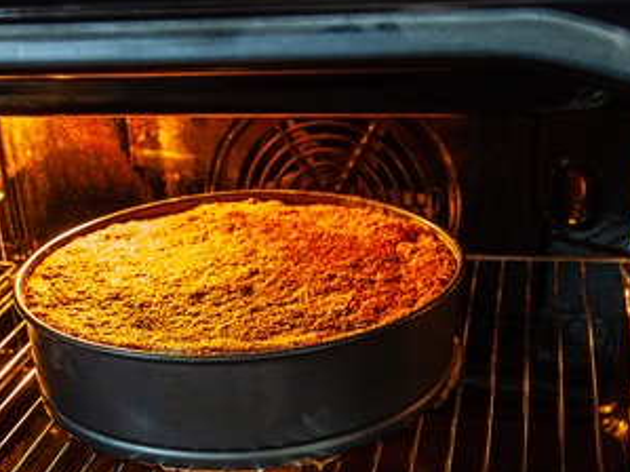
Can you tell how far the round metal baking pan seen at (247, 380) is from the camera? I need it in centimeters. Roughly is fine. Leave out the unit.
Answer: 61
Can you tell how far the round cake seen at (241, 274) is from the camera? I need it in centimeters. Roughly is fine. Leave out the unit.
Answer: 72
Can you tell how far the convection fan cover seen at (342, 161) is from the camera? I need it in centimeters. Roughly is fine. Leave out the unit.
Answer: 84
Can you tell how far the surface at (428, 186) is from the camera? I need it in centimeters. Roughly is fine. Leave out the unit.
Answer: 82
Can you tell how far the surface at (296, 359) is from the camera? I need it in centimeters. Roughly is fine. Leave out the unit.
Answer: 61
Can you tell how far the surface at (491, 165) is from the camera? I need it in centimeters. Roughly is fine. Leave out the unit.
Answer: 80
